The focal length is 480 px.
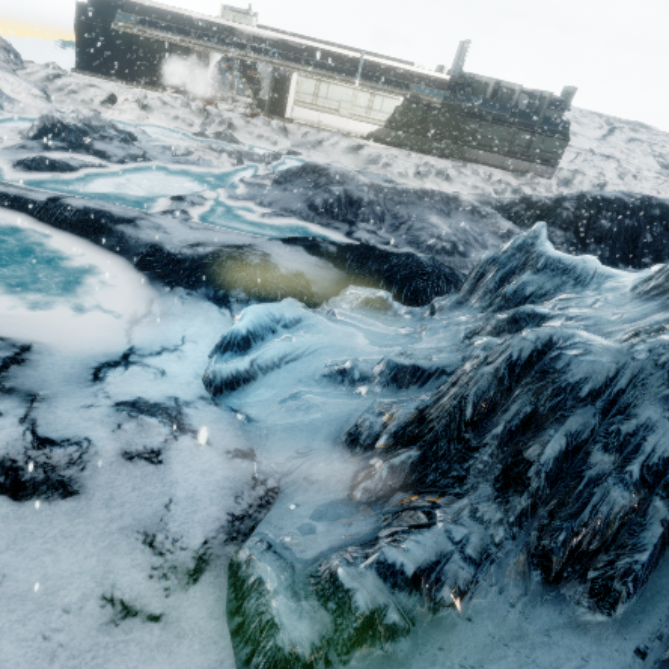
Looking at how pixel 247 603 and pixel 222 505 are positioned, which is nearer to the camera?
pixel 247 603

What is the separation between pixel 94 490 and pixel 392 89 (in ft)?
108

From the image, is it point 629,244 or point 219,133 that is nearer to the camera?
point 629,244

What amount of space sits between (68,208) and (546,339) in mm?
12667

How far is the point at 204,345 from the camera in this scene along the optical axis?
9118 millimetres

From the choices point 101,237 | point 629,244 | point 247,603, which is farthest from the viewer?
point 629,244

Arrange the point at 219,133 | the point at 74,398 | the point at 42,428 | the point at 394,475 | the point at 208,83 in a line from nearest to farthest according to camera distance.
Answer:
the point at 394,475 → the point at 42,428 → the point at 74,398 → the point at 219,133 → the point at 208,83

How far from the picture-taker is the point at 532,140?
33410mm

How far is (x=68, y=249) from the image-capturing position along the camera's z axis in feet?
38.4

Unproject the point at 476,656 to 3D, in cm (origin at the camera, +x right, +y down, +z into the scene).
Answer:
(114, 261, 385)

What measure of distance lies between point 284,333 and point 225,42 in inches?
1414

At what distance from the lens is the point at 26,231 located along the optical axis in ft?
39.5

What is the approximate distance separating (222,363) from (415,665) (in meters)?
5.80

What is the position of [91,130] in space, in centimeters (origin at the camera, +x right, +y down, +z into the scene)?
(-1016, -843, 1982)

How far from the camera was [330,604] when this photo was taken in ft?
13.7

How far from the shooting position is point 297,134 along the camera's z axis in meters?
31.3

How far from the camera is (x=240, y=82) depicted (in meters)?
39.3

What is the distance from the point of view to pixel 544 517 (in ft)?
13.7

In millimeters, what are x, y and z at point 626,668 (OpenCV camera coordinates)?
(2128, 2461, 3576)

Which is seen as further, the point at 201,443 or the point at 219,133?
the point at 219,133

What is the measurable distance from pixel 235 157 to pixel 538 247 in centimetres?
1792

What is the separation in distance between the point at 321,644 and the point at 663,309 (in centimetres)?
562

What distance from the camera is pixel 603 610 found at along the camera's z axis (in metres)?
3.78
